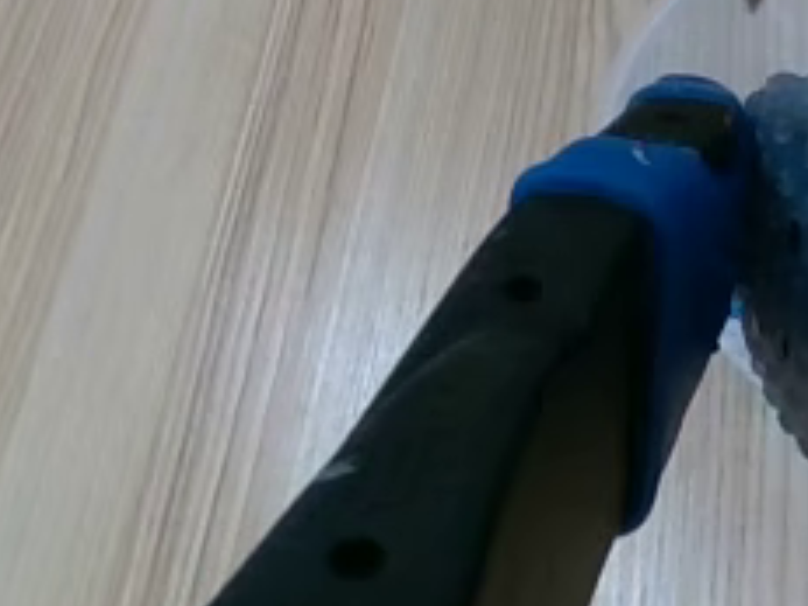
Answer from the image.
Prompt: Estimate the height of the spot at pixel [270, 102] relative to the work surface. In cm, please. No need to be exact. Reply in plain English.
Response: It's 0 cm up.

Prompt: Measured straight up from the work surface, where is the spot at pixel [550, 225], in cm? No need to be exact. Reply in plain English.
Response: It's 21 cm up.

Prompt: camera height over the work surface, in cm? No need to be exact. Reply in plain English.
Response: It's 29 cm up.

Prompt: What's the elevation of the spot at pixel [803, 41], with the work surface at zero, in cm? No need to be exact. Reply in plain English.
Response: Its height is 7 cm.

